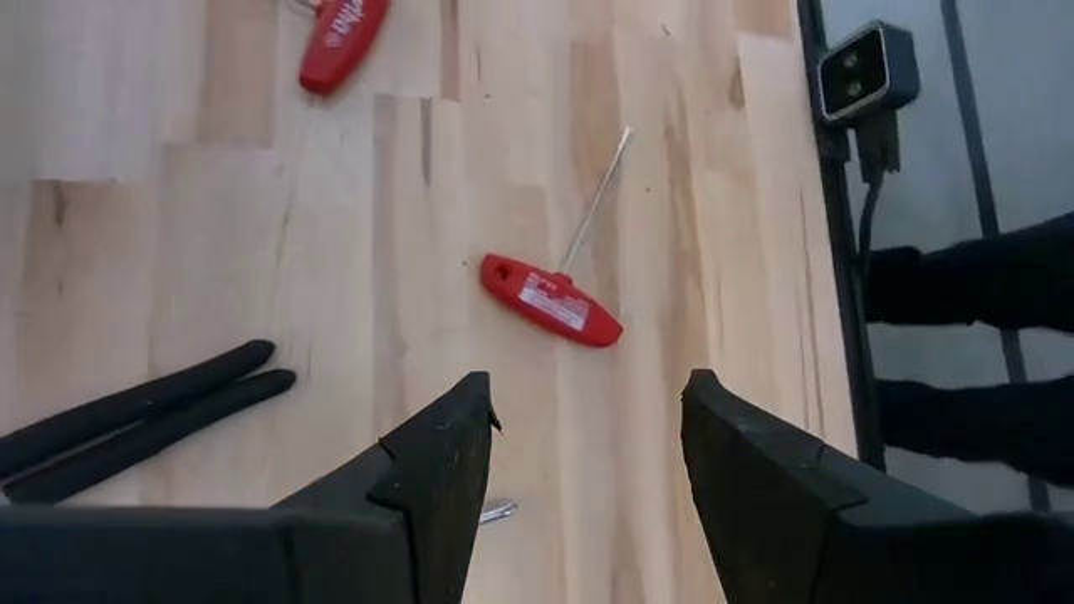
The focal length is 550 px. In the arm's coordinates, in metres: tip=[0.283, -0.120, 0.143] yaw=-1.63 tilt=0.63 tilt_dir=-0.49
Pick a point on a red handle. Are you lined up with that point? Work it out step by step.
Red handle: pixel (333, 66)
Spot straight below the gripper: (467, 414)
Gap right in the image ≈ -0.069 m
Gap up in the image ≈ 0.156 m
Image right, in the arm's axes = (cos(yaw), sin(yaw)) = (cos(-1.63), sin(-1.63)) = (-0.059, -0.998)
Image up, in the arm's axes = (-sin(yaw), cos(yaw)) = (0.998, -0.059)
Move = gap right × image right + gap up × image up = -0.069 × (-0.059, -0.998) + 0.156 × (0.998, -0.059) = (0.160, 0.060) m
New position = tip + move = (0.283, -0.120) + (0.160, 0.060) = (0.443, -0.060) m
Distance to move = √(0.160² + 0.060²) = 0.171 m
Lined up (within 0.02 m)? 0.171 ≥ 0.02, so no
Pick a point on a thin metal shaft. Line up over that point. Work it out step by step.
Thin metal shaft: pixel (628, 131)
Spot straight below the gripper: (467, 414)
Gap right in the image ≈ 0.086 m
Gap up in the image ≈ 0.156 m
Image right, in the arm's axes = (cos(yaw), sin(yaw)) = (cos(-1.63), sin(-1.63)) = (-0.059, -0.998)
Image up, in the arm's axes = (-sin(yaw), cos(yaw)) = (0.998, -0.059)
Move = gap right × image right + gap up × image up = 0.086 × (-0.059, -0.998) + 0.156 × (0.998, -0.059) = (0.151, -0.095) m
New position = tip + move = (0.283, -0.120) + (0.151, -0.095) = (0.434, -0.215) m
Distance to move = √(0.151² + (-0.095)²) = 0.178 m
Already lined up (within 0.02 m)? 0.178 ≥ 0.02, so no
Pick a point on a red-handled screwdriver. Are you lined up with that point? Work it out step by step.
Red-handled screwdriver: pixel (539, 292)
Spot straight below the gripper: (467, 414)
Gap right in the image ≈ 0.031 m
Gap up in the image ≈ 0.057 m
Image right, in the arm's axes = (cos(yaw), sin(yaw)) = (cos(-1.63), sin(-1.63)) = (-0.059, -0.998)
Image up, in the arm's axes = (-sin(yaw), cos(yaw)) = (0.998, -0.059)
Move = gap right × image right + gap up × image up = 0.031 × (-0.059, -0.998) + 0.057 × (0.998, -0.059) = (0.055, -0.034) m
New position = tip + move = (0.283, -0.120) + (0.055, -0.034) = (0.338, -0.154) m
Distance to move = √(0.055² + (-0.034)²) = 0.065 m
Lined up (within 0.02 m)? 0.065 ≥ 0.02, so no
